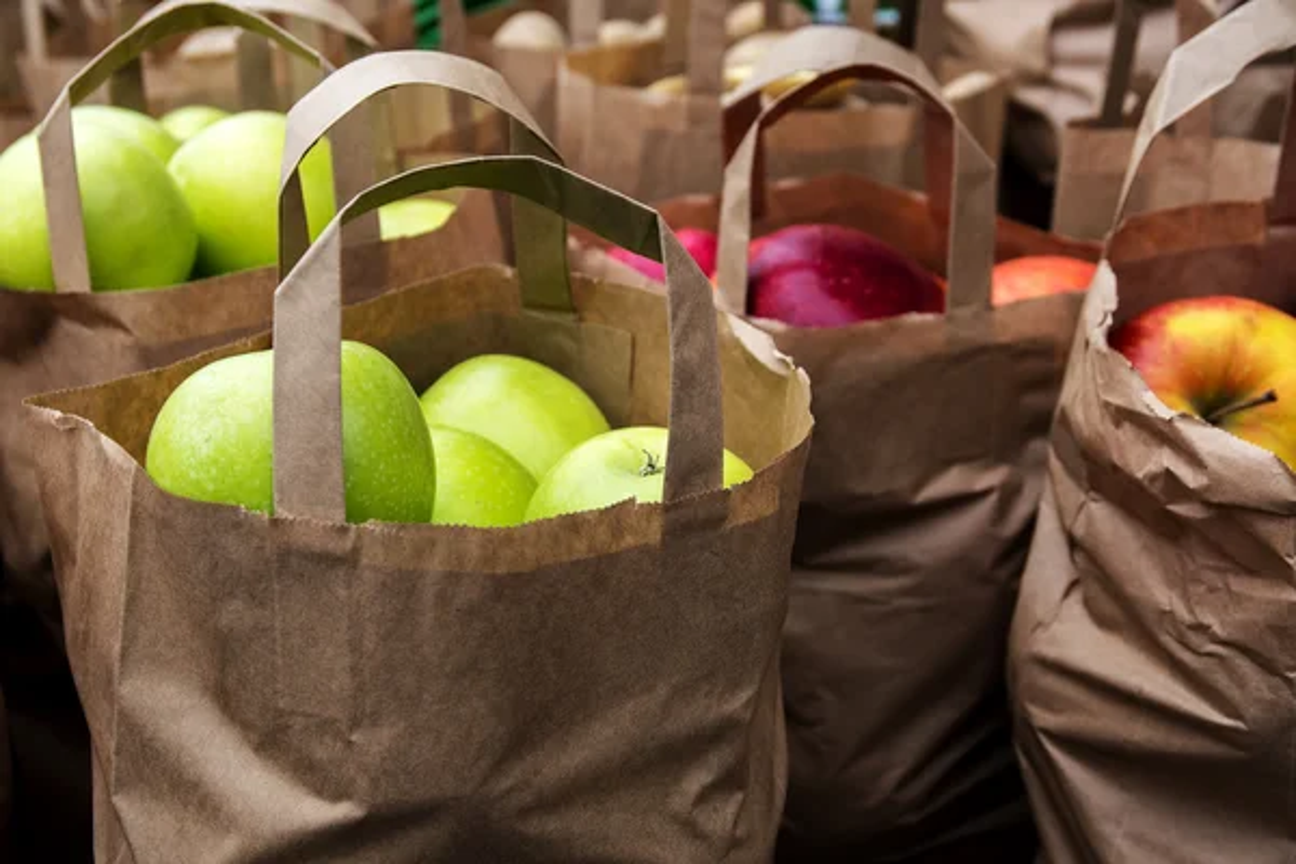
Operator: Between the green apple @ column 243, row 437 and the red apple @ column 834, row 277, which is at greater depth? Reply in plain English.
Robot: Between the green apple @ column 243, row 437 and the red apple @ column 834, row 277, the object deeper in the scene is the red apple.
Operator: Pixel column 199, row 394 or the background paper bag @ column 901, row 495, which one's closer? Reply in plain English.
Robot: Checking the background paper bag @ column 901, row 495 against pixel column 199, row 394, the one with less depth is pixel column 199, row 394.
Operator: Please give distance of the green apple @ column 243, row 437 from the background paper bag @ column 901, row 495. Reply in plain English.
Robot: The straight-line distance between the green apple @ column 243, row 437 and the background paper bag @ column 901, row 495 is 27.5 cm.
